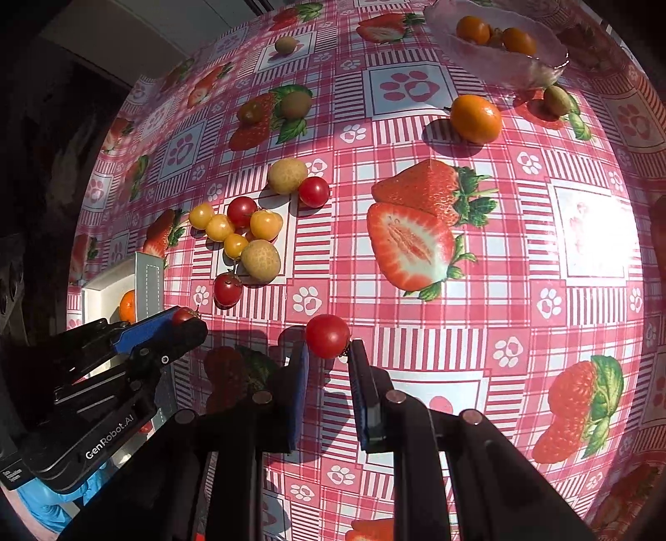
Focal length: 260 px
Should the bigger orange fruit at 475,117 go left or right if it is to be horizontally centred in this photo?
Left.
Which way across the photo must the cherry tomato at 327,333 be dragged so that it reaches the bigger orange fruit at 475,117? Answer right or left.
Right.
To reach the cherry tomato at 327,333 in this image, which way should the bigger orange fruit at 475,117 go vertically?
Down.
